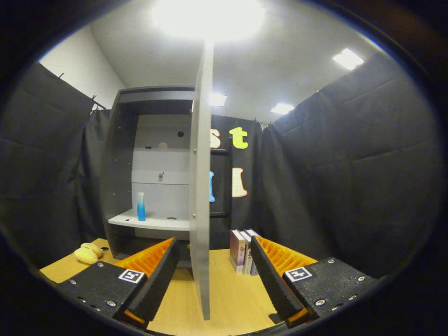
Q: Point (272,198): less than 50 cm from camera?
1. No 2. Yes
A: 1
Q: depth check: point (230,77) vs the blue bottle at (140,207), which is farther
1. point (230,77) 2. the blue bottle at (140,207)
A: 1
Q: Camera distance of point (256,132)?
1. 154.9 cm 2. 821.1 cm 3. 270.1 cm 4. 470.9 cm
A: 1
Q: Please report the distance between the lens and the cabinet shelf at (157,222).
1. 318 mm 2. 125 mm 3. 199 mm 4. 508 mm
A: 4
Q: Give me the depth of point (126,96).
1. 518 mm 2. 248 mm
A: 1
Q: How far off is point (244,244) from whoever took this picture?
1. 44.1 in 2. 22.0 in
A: 2
